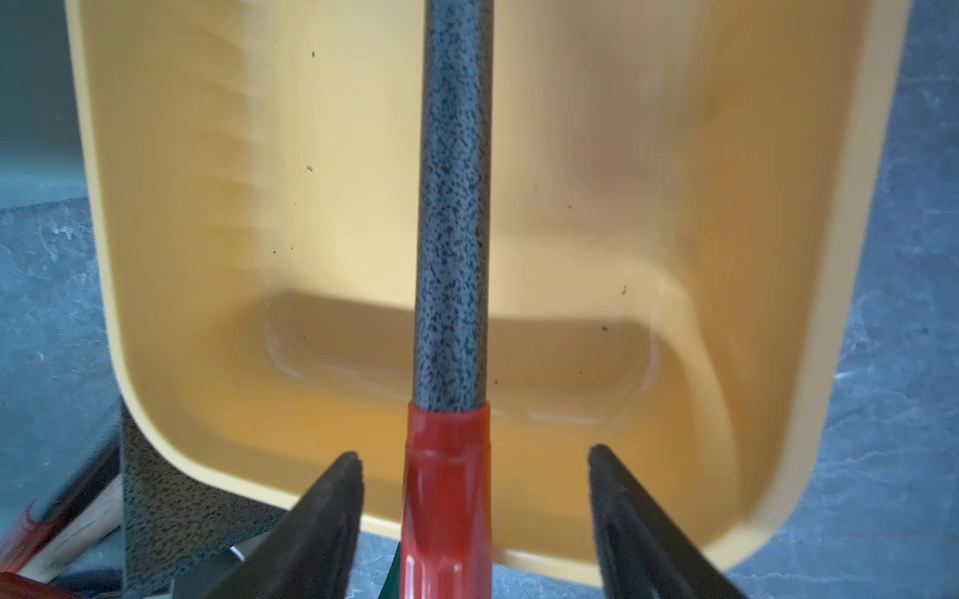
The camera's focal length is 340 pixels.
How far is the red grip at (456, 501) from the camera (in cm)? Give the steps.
Actual span ≈ 2.0 cm
Opposite edges: (404, 501), (490, 501)
Span in the image = 490 − 404 = 86 px
Distance from the camera = focal length × actual span ÷ span in the image = 340 × 2.0 ÷ 86 = 7.9 cm
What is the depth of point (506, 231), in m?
0.165
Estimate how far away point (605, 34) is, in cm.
14.5
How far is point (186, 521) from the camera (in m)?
0.159
